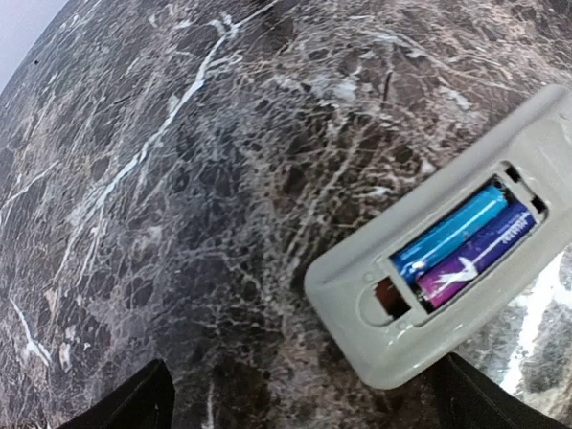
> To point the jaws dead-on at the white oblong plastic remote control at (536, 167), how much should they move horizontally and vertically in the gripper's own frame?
74 millimetres right, then 63 millimetres up
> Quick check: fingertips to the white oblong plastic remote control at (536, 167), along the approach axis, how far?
22 millimetres
